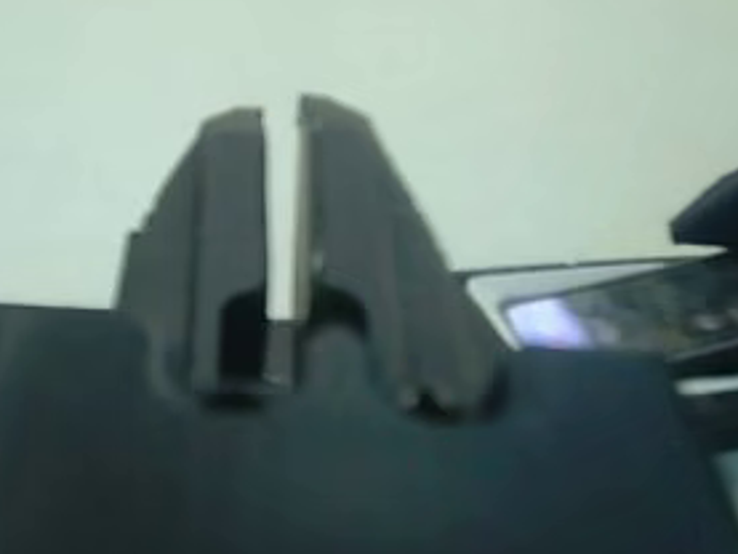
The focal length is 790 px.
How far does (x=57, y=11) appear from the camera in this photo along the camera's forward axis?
1.145 feet

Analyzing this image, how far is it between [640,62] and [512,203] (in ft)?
0.743

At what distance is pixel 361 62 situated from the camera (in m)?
0.371

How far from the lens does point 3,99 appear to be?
0.267 m

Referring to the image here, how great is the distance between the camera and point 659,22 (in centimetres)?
54.6

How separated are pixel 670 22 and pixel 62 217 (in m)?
0.473

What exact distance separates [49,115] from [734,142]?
300mm

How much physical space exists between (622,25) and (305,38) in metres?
0.244

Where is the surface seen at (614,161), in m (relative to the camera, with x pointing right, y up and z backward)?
(0.100, 0.048, -0.332)

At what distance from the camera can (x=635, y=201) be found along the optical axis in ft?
0.998

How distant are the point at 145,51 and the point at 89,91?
5.3 cm

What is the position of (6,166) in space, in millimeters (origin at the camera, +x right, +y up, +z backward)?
(-113, 34, -232)

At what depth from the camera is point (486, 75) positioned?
0.389m

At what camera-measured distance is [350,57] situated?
37.6 centimetres

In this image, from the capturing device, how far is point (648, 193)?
0.312 m

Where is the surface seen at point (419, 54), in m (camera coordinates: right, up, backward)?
(0.026, 0.114, -0.400)

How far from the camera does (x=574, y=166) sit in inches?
12.55
